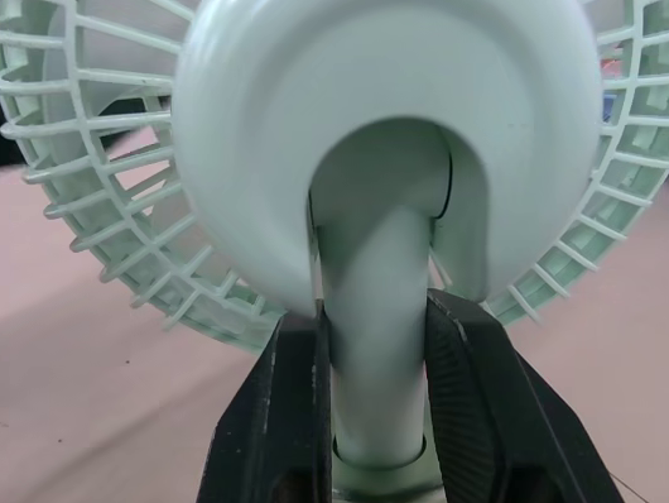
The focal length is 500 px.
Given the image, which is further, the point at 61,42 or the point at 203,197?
the point at 61,42

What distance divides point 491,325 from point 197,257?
56 millimetres

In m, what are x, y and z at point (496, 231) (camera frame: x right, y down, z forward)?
(0.022, -0.003, 0.069)

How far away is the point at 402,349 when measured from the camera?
0.284 feet

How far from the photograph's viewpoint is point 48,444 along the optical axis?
0.250 m

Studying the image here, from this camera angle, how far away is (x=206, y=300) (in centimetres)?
9.9

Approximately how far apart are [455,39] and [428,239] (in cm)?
3.3

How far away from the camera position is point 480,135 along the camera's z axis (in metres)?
0.061

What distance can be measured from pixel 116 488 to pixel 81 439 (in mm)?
40

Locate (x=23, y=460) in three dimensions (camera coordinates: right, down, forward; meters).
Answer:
(-0.156, 0.105, 0.244)

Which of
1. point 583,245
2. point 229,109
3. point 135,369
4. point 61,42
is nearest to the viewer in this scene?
point 229,109

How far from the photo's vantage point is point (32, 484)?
0.764 feet

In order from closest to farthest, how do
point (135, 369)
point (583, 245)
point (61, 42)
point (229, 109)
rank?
point (229, 109) < point (61, 42) < point (583, 245) < point (135, 369)

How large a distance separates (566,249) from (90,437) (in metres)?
0.245

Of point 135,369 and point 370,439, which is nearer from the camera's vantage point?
point 370,439

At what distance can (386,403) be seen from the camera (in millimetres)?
92

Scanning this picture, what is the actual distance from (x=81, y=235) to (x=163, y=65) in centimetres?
3.5

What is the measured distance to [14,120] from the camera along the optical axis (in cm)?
8.4

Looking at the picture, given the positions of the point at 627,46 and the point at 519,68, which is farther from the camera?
the point at 627,46

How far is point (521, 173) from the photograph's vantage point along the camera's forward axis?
0.064m

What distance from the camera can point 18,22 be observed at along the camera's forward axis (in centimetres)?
8.2

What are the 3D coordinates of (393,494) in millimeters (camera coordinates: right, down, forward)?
(12, 49, 99)
